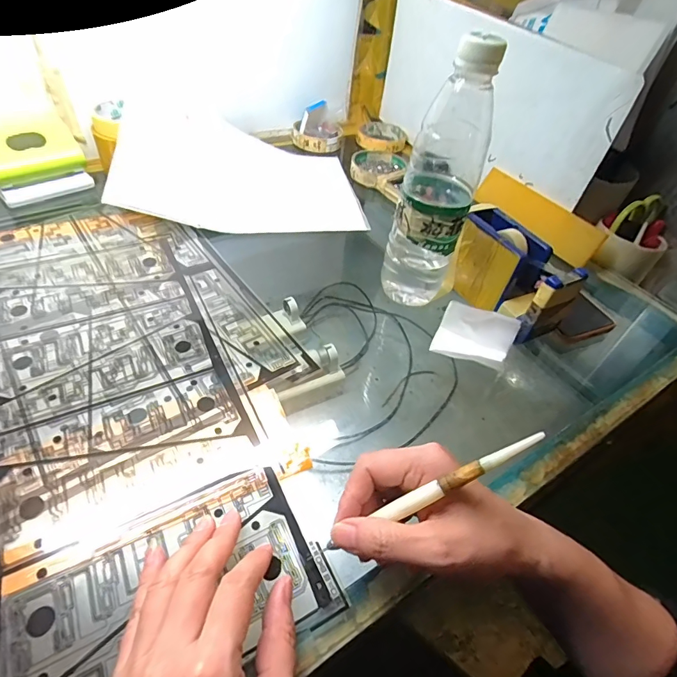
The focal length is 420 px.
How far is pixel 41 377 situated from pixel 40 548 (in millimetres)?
135

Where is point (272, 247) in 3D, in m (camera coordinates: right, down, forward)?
(-0.104, -0.143, 0.656)

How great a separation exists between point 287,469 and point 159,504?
8.4 centimetres

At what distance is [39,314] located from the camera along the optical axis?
0.370m

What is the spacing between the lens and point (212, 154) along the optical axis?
1.822ft

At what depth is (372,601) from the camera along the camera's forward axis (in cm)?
24.8

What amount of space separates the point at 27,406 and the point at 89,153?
0.425m

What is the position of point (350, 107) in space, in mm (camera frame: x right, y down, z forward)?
(24, -441, 794)

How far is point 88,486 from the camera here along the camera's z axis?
0.270 m

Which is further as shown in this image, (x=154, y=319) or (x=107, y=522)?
(x=154, y=319)

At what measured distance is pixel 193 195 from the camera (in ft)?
1.664

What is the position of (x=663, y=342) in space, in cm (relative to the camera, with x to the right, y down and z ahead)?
(38.5, 0.5, 49.2)

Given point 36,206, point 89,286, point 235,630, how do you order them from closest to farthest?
point 235,630
point 89,286
point 36,206

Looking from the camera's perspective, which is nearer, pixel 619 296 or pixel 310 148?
pixel 619 296

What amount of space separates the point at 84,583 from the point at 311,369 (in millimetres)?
207

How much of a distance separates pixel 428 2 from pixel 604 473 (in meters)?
1.438

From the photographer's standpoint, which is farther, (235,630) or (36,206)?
(36,206)

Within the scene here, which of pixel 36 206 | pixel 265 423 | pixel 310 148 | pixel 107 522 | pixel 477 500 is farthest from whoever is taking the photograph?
pixel 310 148

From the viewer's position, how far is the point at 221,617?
0.190 metres

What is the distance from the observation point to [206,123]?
22.13 inches

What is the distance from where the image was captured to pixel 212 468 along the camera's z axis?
287 mm

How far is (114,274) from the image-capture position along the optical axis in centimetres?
41.7

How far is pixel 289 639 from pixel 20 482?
197 mm
